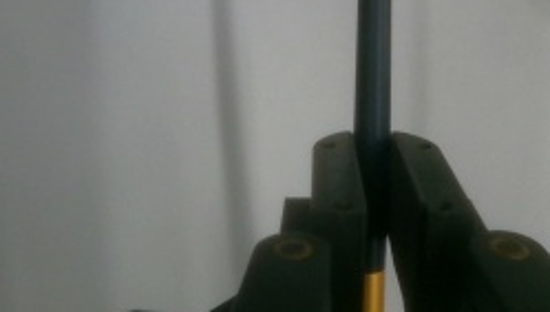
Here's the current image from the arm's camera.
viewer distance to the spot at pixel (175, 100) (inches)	7
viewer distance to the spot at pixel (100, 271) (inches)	7
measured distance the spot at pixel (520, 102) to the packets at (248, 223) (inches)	Not in the image
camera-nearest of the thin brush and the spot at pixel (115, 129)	thin brush
